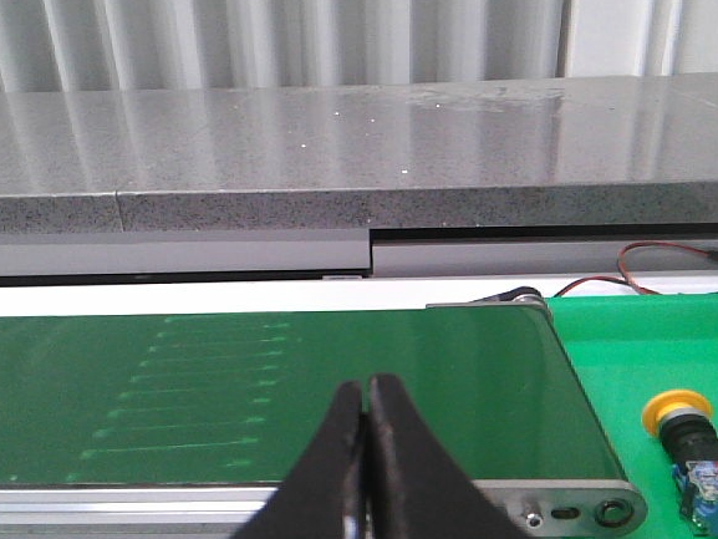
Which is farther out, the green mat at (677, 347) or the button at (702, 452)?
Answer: The green mat is the more distant one.
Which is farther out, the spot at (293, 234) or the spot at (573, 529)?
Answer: The spot at (293, 234) is the more distant one.
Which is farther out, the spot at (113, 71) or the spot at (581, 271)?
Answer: The spot at (113, 71) is the more distant one.
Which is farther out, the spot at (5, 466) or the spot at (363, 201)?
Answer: The spot at (363, 201) is the more distant one.
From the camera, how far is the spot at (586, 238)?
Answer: Roughly 50.8 cm from the viewpoint.
